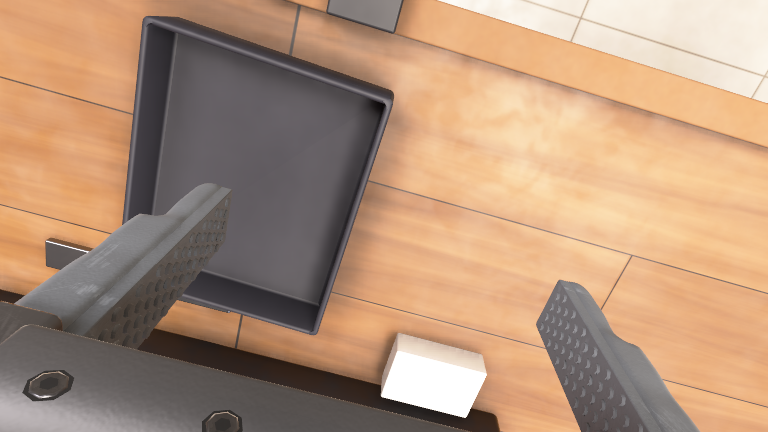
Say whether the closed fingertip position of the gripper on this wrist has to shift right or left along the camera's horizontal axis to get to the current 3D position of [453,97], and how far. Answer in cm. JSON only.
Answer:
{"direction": "right", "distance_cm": 5.3}

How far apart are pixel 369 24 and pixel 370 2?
0.55 inches

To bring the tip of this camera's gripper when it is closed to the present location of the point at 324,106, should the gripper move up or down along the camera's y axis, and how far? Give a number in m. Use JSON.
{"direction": "up", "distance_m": 0.103}

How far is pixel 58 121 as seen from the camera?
0.38 meters

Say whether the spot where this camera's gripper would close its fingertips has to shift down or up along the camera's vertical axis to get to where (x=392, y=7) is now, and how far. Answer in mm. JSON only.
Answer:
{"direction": "up", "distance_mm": 158}

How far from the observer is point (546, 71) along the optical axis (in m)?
0.34

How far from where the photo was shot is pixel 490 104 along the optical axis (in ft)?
1.18

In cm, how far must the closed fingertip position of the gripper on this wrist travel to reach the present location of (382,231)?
25.7

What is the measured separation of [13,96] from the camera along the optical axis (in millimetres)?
376

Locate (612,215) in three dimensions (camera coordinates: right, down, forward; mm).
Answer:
(199, 0, 393)

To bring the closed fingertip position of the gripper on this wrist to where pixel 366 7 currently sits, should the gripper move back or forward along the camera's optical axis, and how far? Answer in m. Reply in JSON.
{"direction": "forward", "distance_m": 0.158}

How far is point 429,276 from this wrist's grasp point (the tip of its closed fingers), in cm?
27.9

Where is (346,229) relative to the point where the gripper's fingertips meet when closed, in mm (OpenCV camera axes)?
(-33, -4, 209)

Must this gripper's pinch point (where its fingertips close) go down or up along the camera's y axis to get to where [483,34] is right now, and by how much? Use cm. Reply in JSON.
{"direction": "up", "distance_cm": 14.8}

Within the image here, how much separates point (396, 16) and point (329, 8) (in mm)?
47

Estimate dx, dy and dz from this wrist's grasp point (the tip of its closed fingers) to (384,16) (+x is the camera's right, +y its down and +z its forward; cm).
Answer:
(-0.2, -15.3, 15.9)

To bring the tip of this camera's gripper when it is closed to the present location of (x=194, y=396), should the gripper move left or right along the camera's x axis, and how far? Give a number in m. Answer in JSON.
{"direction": "left", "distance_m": 0.027}

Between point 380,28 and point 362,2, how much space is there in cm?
2.1

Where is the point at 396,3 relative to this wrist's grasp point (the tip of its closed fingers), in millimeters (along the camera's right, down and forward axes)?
(6, -160, 156)

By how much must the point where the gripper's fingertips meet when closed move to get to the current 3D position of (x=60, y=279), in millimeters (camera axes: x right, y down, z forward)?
(-65, -3, -65)
